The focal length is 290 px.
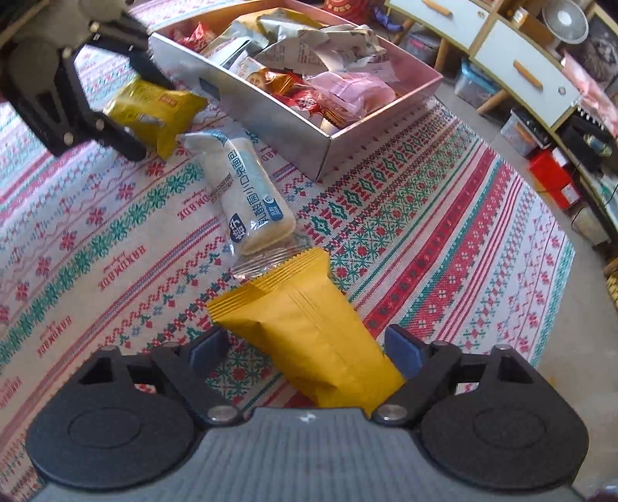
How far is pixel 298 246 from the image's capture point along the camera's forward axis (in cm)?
17.5

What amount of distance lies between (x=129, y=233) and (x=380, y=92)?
207mm

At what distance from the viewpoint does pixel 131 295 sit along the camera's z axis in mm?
152

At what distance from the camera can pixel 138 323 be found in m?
0.147

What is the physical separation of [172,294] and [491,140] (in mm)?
1095

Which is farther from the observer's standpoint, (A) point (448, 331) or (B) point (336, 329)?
(A) point (448, 331)

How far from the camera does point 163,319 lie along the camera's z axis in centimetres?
15.2

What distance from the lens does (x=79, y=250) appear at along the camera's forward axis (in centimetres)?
15.3

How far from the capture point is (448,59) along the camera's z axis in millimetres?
822

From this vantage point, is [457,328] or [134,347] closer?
[134,347]

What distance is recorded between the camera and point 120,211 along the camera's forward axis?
0.170m

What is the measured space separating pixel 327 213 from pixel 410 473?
0.569 ft

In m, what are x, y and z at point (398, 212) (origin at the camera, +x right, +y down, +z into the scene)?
(0.069, -0.038, 0.207)

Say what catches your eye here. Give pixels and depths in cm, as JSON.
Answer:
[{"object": "yellow printed packet", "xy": [154, 112], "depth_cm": 17.2}, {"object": "pink box", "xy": [270, 112], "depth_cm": 18.0}, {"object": "plain orange-yellow packet", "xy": [309, 331], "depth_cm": 12.4}, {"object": "white bread packet", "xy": [247, 201], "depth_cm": 16.3}]

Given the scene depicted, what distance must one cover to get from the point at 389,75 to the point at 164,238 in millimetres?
277

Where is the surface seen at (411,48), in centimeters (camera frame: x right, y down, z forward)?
(42.7, -87.3, 87.0)

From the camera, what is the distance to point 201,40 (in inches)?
8.45

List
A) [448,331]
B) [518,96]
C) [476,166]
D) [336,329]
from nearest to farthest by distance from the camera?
[336,329] < [448,331] < [476,166] < [518,96]
